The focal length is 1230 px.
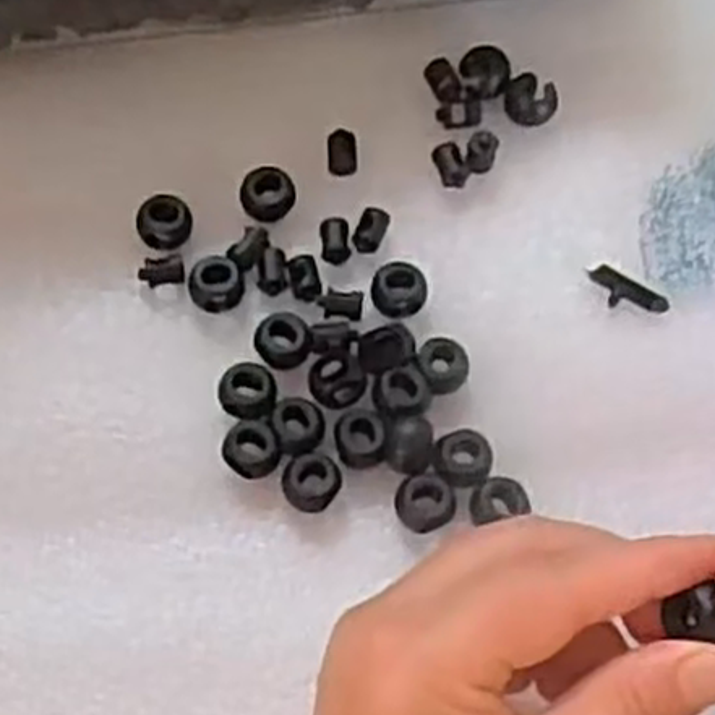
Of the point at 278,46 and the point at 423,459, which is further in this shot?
the point at 278,46

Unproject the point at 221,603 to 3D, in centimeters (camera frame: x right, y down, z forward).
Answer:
(-4.0, 7.3, 35.7)

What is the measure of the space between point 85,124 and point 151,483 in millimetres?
129

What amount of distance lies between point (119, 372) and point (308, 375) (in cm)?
6.1

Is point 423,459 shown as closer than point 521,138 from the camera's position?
Yes

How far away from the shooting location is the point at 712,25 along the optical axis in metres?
0.452

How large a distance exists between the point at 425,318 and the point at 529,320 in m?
0.034

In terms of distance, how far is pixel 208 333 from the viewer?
15.51 inches

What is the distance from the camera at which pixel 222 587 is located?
0.359m

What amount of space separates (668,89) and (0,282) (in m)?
0.235

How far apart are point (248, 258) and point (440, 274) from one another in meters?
0.063

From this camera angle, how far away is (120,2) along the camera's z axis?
0.402 m

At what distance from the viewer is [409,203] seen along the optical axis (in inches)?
16.36

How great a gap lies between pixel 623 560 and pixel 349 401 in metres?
0.112

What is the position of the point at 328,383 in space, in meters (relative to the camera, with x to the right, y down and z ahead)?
(-0.009, 0.008, 0.381)

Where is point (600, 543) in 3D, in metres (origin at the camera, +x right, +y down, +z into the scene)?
(0.060, 0.046, 0.306)

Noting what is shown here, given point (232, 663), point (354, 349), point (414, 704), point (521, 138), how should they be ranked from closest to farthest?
point (414, 704) → point (232, 663) → point (354, 349) → point (521, 138)

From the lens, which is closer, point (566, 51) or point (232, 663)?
point (232, 663)

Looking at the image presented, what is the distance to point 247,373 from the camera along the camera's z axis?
1.241 feet

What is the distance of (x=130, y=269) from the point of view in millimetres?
399

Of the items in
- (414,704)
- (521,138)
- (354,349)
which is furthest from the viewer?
(521,138)

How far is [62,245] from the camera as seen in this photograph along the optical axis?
400 mm

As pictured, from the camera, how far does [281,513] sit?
371 mm
